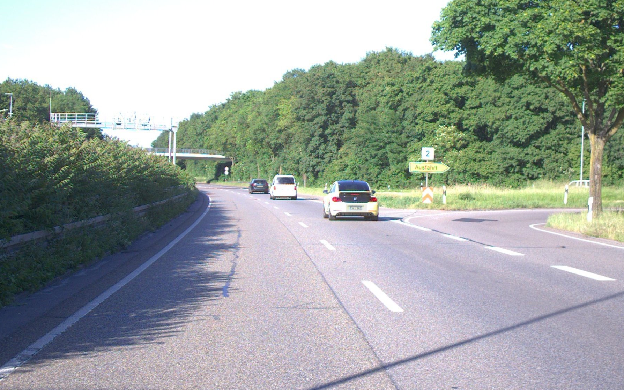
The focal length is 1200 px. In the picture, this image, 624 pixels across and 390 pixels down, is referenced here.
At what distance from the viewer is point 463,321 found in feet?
43.2

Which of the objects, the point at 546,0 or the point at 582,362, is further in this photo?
the point at 546,0

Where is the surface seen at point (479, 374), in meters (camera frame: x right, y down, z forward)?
(1.33, 1.42, 9.55)

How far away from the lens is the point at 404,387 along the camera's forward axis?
29.9ft

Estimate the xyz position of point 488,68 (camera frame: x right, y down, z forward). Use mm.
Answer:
(6953, -4942, 47192)

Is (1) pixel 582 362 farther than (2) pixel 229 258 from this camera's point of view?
No

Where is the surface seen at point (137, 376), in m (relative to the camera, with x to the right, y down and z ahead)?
(-1.37, 1.41, 9.34)

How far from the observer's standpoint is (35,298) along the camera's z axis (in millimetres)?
15117

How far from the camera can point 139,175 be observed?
28889 mm

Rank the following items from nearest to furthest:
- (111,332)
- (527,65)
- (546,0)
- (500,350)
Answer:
(500,350) < (111,332) < (546,0) < (527,65)

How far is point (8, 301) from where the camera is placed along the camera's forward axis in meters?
13.7

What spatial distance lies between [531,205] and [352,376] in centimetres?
5487

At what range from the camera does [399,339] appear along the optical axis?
11.7 meters

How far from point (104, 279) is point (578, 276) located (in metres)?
7.68

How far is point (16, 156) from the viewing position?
14796 mm

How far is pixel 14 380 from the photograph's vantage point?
9.12 m

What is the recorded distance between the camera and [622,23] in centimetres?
4488

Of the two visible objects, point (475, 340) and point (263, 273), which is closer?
point (475, 340)

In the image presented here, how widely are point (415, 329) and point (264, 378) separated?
11.2ft

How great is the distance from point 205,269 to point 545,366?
10780 millimetres

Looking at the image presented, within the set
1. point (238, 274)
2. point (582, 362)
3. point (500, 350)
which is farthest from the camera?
point (238, 274)

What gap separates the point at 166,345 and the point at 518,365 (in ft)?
10.7

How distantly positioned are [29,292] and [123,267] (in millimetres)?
6209
